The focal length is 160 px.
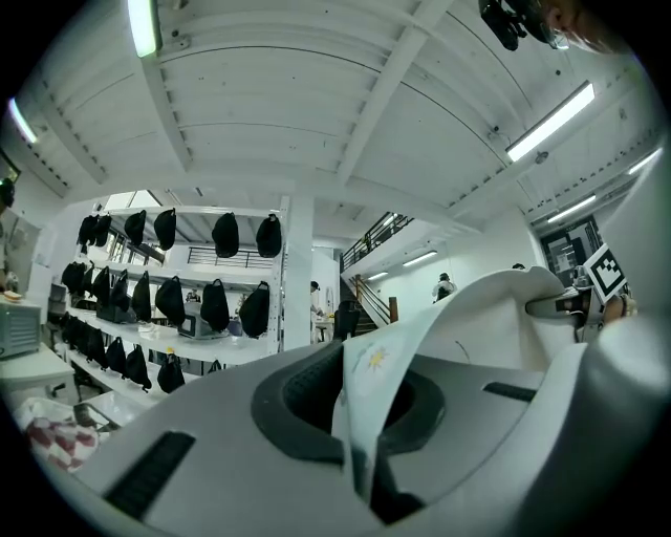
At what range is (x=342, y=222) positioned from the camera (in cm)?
735.9

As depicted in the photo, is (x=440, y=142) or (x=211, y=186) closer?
(x=440, y=142)

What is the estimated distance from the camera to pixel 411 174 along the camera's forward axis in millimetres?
1769

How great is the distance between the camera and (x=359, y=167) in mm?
1710

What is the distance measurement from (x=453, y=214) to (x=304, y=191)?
242.1 centimetres

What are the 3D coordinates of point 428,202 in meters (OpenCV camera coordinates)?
(1.440, -0.999, 2.229)

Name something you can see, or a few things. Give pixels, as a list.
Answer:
- fabric [367,387]

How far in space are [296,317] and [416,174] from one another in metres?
2.155

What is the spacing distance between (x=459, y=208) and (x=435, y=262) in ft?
6.901

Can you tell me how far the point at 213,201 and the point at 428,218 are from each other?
5.926m

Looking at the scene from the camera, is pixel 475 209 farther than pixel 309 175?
Yes

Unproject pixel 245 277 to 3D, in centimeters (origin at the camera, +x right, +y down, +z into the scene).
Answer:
(-49.6, 6.3, 78.8)

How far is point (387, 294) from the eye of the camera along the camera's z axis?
19.108ft

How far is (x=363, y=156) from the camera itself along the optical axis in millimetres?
1562

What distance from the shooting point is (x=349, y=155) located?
142.3 cm

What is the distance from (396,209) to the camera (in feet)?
6.785

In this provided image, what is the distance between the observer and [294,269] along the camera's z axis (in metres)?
1.348

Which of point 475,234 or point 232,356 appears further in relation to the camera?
point 475,234
